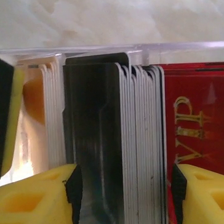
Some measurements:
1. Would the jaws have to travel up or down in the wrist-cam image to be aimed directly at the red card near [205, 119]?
up
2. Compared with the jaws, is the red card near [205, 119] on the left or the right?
right
